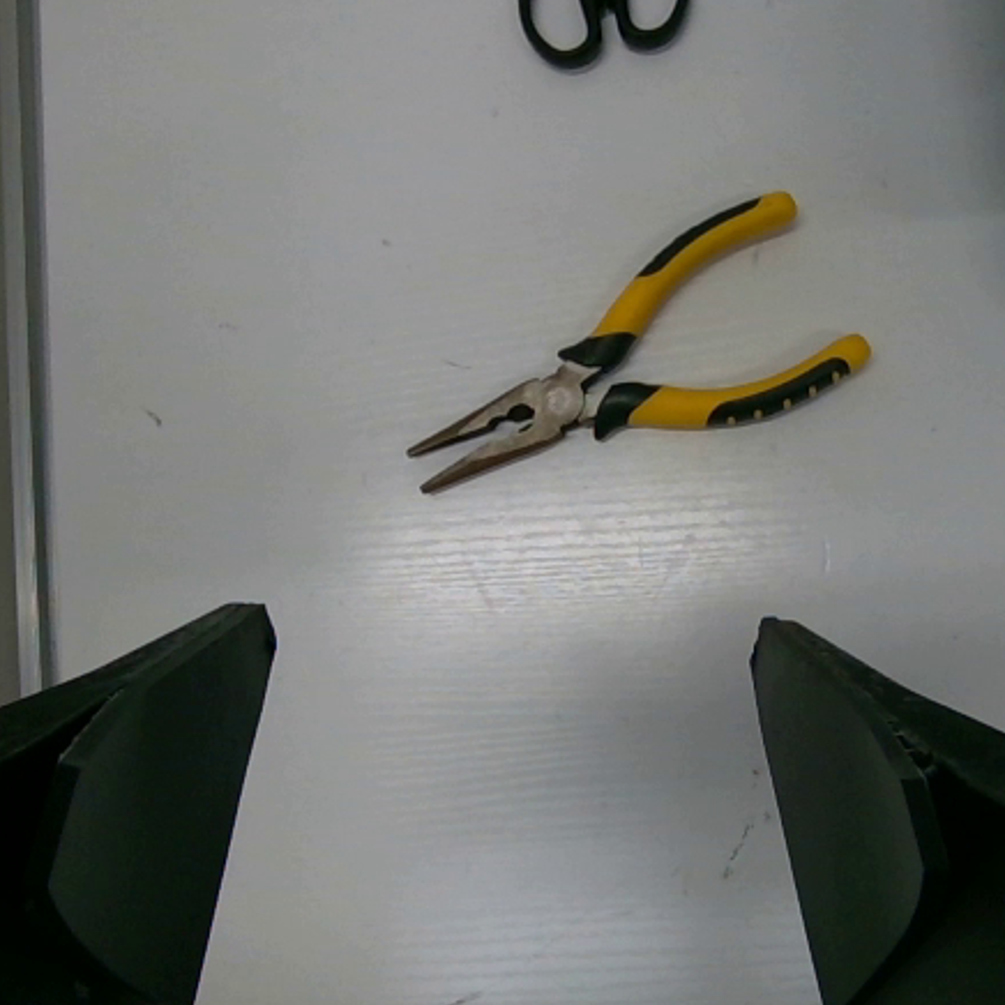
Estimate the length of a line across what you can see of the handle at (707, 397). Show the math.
Actual size ≈ 9.2 cm
Endpoints: (595, 422), (863, 364)
Apparent size = √((863 − 595)² + (422 − 364)²) = 274 px
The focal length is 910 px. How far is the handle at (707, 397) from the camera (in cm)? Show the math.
Depth = focal length × actual size / apparent size = 910 × 9.2 / 274 = 30.6 cm
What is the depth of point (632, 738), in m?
0.319
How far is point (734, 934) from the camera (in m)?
0.308
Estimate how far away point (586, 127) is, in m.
0.337
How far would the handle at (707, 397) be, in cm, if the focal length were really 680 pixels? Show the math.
Depth = focal length × actual size / apparent size = 680 × 9.2 / 274 = 22.8 cm
